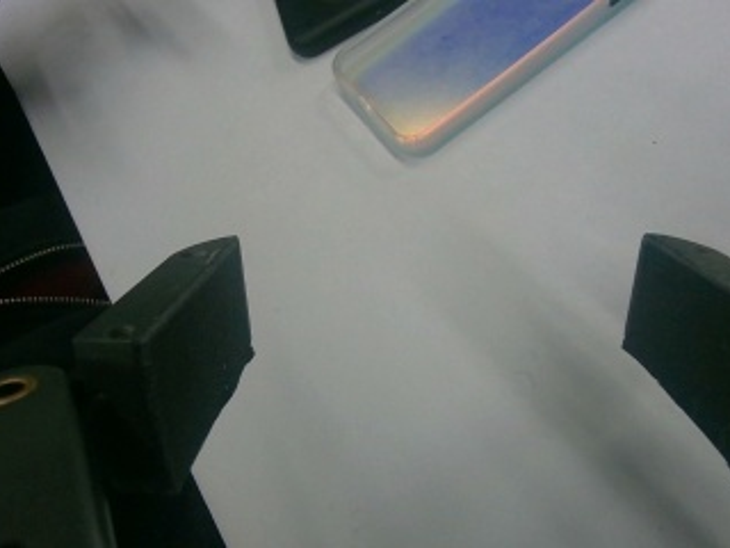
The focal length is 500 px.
**Question:** Measure the straight-line distance from point column 334, row 263 to point column 432, row 30. [centimeters]
**Answer:** around 11.9 cm

**Question:** Find the distance between the iridescent case seen at column 468, row 69 and the camera. [centimeters]
**Answer:** around 20.2 cm

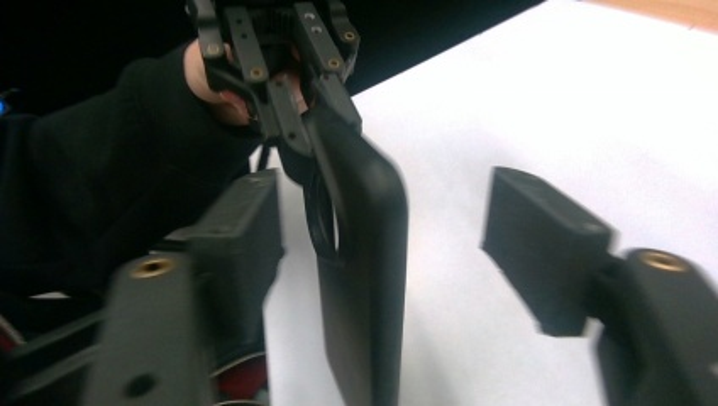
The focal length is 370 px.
**Question:** Measure the straight-line distance from point column 469, row 279 to point column 551, row 80. [centimeters]
**Answer:** around 25.9 cm

**Question:** Find the distance between point column 414, row 376 and the camera. [centimeters]
**Answer:** around 23.9 cm

